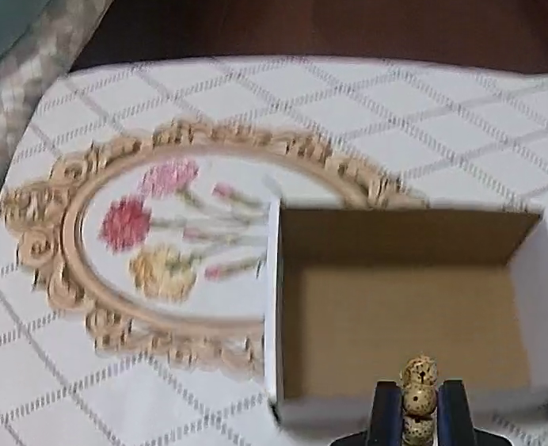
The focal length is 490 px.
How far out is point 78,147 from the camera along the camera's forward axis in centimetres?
42.0

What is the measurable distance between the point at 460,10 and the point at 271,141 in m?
1.19

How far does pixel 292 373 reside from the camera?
0.30 meters

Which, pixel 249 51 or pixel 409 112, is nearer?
pixel 409 112

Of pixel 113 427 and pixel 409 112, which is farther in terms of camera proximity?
pixel 409 112

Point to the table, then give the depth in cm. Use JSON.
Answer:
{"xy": [17, 444], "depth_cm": 28.3}

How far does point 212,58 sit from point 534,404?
109.3cm

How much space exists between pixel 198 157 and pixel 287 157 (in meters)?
0.08

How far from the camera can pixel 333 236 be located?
12.55 inches

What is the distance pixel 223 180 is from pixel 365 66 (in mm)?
190

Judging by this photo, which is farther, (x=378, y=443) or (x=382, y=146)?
(x=382, y=146)

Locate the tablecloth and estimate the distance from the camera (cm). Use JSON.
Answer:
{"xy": [112, 444], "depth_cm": 28.4}

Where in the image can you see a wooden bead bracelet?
(418,428)

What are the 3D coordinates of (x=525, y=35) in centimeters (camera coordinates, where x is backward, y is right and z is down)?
(-124.6, 71.4, -59.0)

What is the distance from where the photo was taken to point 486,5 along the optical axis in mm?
1326

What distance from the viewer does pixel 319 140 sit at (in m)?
0.41

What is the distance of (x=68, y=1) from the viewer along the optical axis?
568 mm

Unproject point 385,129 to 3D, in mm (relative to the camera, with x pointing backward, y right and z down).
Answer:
(-416, 95, -83)

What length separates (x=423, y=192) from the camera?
0.38m

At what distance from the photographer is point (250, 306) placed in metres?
0.33

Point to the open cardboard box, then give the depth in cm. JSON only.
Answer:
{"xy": [412, 317], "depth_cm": 31.9}
